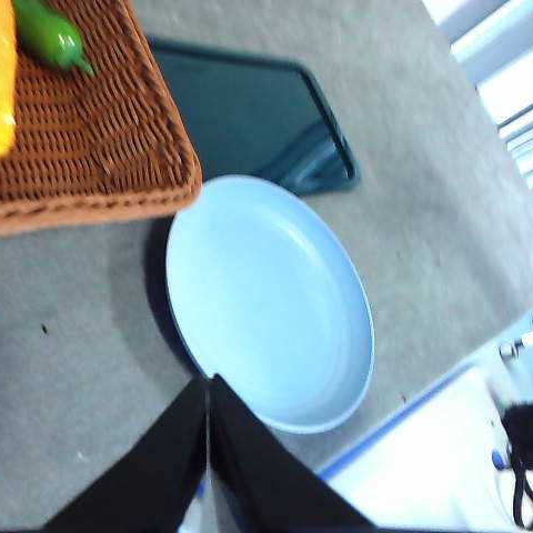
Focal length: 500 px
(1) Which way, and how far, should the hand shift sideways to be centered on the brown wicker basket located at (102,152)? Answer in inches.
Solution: left: 2.9 inches
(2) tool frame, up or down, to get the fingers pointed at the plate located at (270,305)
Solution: down
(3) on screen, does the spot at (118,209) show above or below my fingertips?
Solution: above
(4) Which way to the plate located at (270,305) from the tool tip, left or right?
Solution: right
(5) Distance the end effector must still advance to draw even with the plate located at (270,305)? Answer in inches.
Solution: 10.3 inches
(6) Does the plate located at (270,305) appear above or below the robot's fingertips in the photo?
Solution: above
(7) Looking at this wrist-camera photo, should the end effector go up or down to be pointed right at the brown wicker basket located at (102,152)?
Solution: up
